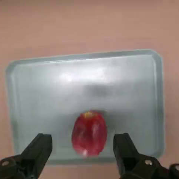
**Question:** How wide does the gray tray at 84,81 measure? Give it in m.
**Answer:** 0.255 m

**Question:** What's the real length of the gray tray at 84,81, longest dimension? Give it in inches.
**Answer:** 14.3 in

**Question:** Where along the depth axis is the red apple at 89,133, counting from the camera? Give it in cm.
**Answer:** 26.0 cm

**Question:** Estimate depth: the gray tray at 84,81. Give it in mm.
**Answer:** 328 mm

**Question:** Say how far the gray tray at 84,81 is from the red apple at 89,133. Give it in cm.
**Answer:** 11.9 cm

